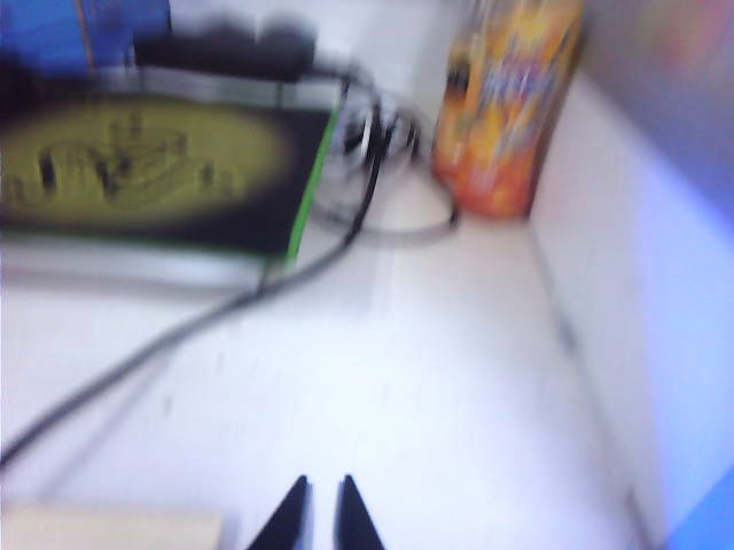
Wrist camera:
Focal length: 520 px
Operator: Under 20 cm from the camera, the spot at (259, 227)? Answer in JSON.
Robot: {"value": false}
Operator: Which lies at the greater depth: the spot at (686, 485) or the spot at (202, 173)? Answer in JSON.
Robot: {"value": "spot at (202, 173)"}
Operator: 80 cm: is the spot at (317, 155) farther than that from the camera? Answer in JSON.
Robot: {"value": false}
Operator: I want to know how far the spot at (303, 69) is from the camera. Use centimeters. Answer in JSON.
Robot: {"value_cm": 50.6}
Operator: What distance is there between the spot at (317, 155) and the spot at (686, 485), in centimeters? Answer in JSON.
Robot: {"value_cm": 28.9}
